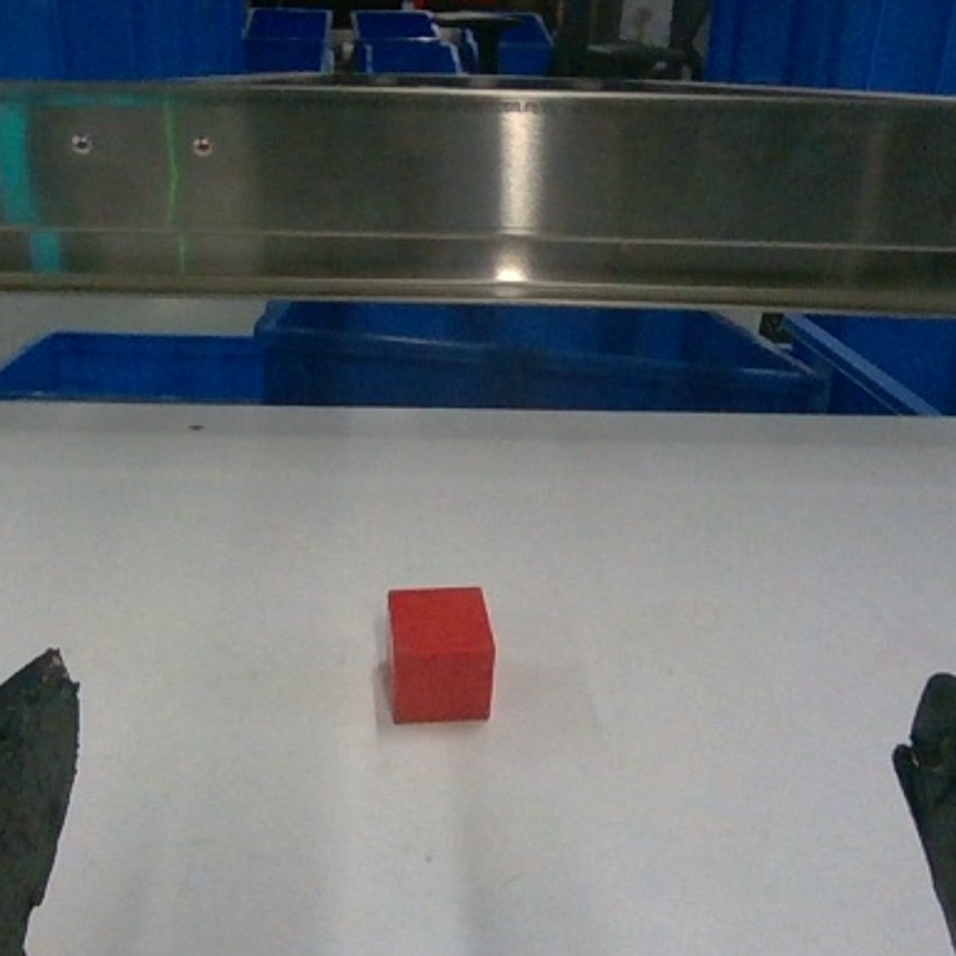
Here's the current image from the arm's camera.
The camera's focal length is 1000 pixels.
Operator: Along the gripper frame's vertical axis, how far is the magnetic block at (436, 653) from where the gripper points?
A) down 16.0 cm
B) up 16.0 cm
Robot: A
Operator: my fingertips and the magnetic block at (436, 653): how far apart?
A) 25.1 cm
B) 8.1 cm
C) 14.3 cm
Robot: A
